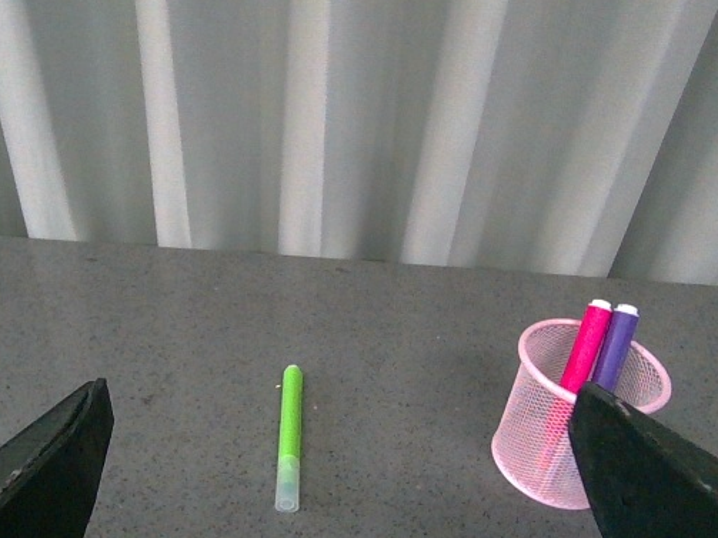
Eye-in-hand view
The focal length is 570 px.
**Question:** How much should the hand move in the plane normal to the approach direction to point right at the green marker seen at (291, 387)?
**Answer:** left: 2mm and down: 235mm

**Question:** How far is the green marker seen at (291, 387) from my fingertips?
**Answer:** 367mm

